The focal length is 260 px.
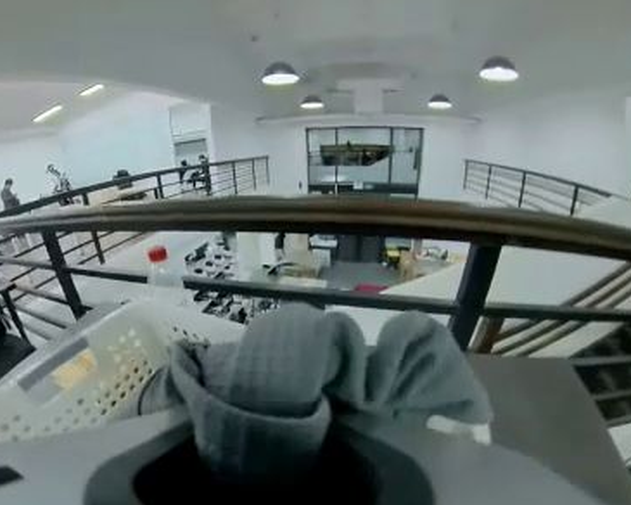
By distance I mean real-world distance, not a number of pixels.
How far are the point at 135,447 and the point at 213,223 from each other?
1.830 feet

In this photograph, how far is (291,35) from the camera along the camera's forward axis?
3578mm

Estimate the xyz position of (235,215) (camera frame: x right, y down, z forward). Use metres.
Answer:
(-0.172, -0.083, 0.552)

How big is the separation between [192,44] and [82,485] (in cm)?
437.6

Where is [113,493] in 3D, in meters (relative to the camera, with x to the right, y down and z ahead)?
(-0.044, 0.055, 0.034)

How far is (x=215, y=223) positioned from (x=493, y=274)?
634mm

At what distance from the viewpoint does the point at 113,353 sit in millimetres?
221

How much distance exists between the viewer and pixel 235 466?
71 millimetres

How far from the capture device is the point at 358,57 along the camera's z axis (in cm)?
441.2

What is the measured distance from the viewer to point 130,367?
0.783ft

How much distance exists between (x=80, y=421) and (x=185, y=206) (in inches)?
19.45

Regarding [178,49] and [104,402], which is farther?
[178,49]

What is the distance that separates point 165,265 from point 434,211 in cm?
50.9

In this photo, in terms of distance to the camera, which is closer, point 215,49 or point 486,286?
point 486,286

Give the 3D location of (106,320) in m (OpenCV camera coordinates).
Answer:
(-0.220, 0.072, 0.218)

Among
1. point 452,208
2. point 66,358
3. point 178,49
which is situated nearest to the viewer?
point 66,358

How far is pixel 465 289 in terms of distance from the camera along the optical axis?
0.564 metres

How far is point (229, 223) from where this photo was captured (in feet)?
1.843

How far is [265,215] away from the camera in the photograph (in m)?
0.547

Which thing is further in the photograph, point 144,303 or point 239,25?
point 239,25

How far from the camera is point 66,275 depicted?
0.773 metres

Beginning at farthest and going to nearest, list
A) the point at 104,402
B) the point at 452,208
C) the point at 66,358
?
the point at 452,208 > the point at 104,402 > the point at 66,358

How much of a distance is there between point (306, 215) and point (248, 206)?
0.425ft
